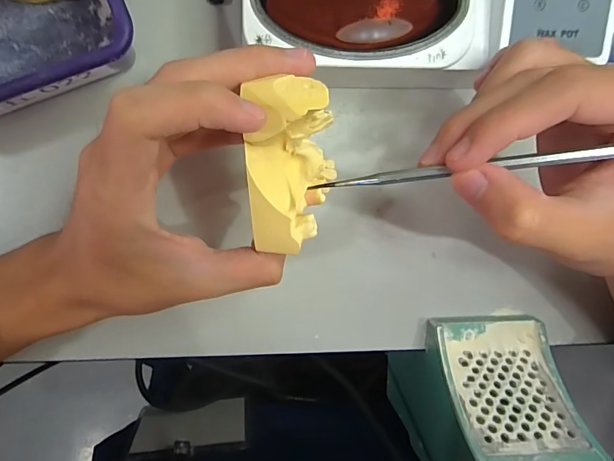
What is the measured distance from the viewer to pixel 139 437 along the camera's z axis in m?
0.35

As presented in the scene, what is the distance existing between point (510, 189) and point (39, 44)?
0.841 ft

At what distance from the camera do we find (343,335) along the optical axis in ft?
0.92

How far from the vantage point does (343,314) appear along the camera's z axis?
279 millimetres

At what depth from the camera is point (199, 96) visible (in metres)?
0.13

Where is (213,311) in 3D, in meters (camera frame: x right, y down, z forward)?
(-0.062, 0.053, 0.269)

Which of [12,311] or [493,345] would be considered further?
[493,345]

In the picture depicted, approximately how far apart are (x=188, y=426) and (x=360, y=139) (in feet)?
0.92

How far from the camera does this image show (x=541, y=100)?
15.2 centimetres

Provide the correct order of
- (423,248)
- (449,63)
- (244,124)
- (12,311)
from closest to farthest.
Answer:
(244,124), (12,311), (449,63), (423,248)

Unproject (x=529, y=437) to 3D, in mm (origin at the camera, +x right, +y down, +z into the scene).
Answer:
(125, 117, 251)

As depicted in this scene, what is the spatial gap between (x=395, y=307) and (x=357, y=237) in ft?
0.19

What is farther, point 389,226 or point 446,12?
point 389,226

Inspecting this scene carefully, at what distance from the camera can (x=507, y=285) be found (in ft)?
0.97

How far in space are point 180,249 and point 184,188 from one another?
8.3 centimetres

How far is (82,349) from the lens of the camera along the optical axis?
25.7cm

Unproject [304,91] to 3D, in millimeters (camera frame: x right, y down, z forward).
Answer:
(-1, -50, 146)

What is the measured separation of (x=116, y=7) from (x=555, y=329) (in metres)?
0.34

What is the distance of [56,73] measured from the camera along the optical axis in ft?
0.57

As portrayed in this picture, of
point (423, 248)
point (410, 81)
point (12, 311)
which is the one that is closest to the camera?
point (12, 311)

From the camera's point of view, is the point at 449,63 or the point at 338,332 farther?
the point at 338,332

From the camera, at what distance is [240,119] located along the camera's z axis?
13.5 cm

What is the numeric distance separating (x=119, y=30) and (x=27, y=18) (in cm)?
9.6
